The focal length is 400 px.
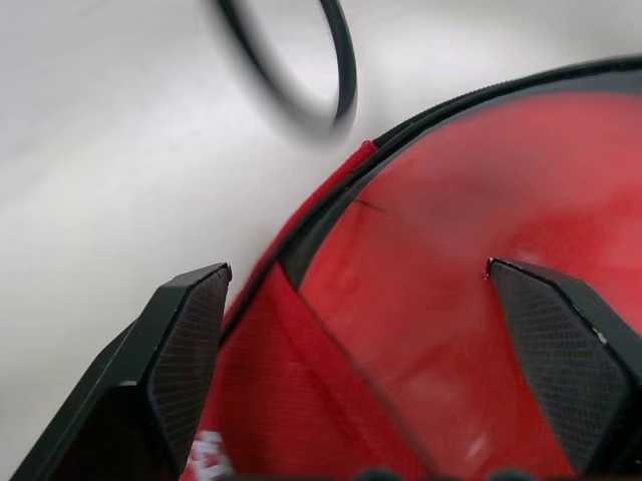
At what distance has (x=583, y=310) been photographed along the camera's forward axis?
0.07 meters

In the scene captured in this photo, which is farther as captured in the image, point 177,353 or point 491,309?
point 491,309

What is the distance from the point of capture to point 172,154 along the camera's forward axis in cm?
15.7

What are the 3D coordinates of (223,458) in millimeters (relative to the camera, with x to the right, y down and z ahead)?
(-22, 52, 93)

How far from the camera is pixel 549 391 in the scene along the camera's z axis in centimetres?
7.8

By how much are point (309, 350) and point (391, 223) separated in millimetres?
42

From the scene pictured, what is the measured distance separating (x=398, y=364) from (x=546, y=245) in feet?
0.17

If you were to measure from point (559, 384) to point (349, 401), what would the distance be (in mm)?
44

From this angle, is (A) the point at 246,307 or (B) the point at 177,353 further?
(A) the point at 246,307

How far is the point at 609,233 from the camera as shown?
0.11m

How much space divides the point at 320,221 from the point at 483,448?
6.9 centimetres

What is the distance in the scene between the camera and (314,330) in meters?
0.10

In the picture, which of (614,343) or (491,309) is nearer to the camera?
(614,343)

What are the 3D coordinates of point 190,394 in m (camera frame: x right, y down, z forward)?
(-0.024, 0.029, 0.074)

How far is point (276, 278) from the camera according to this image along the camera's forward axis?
110 mm

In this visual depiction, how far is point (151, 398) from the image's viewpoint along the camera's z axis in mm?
61

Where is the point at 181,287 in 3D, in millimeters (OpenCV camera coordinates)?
(-27, 9, 79)

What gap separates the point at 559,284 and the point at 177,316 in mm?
74

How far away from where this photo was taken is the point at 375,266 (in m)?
0.11

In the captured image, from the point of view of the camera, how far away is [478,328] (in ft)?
0.33

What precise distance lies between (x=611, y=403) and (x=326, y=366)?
0.06 metres
